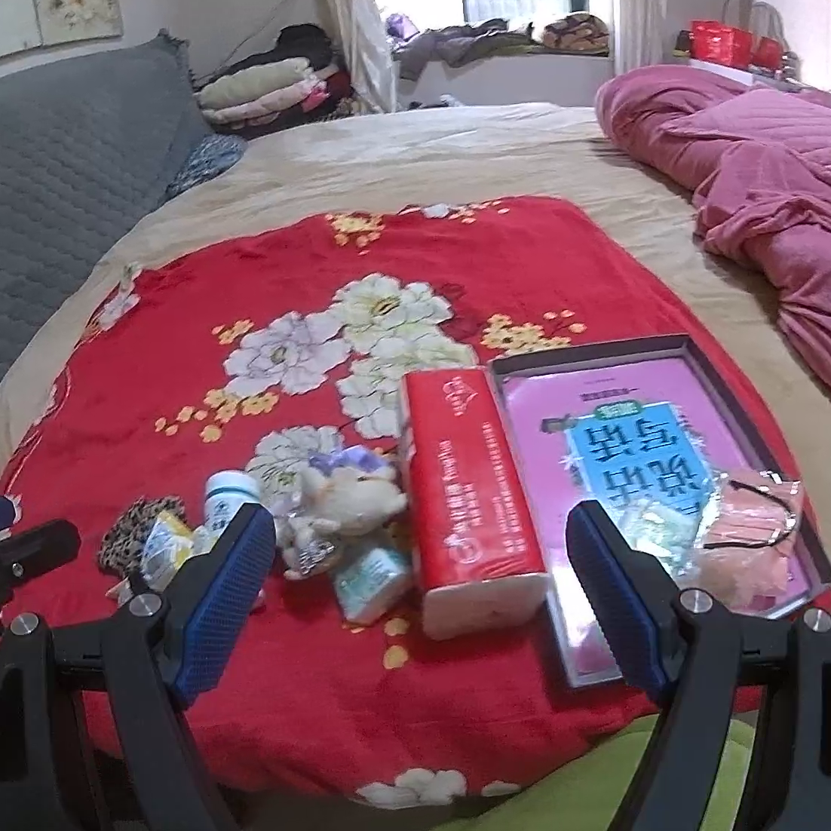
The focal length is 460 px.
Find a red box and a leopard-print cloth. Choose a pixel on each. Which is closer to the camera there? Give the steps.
Red box: at (480, 569), depth ~ 23.6 cm
Leopard-print cloth: at (120, 549), depth ~ 32.3 cm
Compare the depths: 23.6 < 32.3
Answer: red box
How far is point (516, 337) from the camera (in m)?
0.512
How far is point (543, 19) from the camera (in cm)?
226.9
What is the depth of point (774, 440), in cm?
34.0
